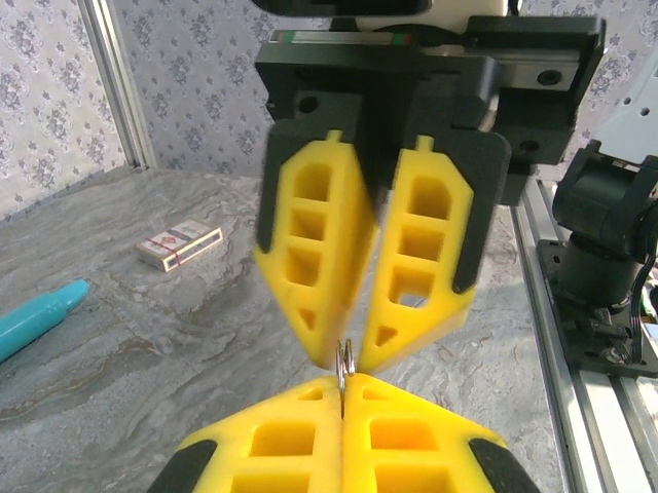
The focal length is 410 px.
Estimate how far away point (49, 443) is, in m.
0.289
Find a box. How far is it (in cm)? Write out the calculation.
Pixel: (170, 249)
Edge pixels: (146, 261), (211, 226)
Size in pixels = √((211 - 146)² + (261 - 226)²) = 74 px
Real size ≈ 8.8 cm
Distance = focal length · real size / size in pixels = 410 · 8.8 / 74 = 48.8 cm
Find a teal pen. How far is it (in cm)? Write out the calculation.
Pixel: (35, 317)
Edge pixels: (30, 301), (49, 329)
Size in pixels = √((49 - 30)² + (329 - 301)²) = 34 px
Real size ≈ 3.2 cm
Distance = focal length · real size / size in pixels = 410 · 3.2 / 34 = 38.6 cm
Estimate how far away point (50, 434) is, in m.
0.295
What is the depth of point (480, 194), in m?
0.099
